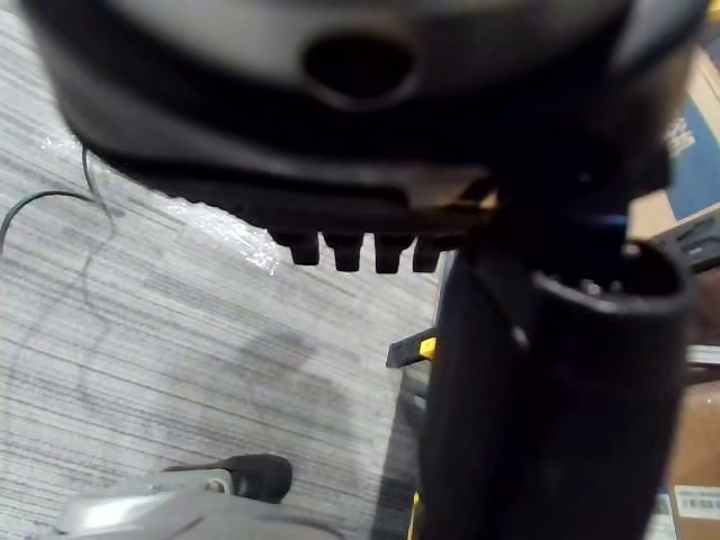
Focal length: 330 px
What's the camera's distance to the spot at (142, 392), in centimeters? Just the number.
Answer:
50.2
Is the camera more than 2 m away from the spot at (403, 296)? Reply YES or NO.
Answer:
NO.
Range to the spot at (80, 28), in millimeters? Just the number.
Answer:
43
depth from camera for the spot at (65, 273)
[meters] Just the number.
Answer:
0.497
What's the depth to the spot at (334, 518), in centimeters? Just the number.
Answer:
58.2
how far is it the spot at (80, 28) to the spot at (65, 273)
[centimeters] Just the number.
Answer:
61.6
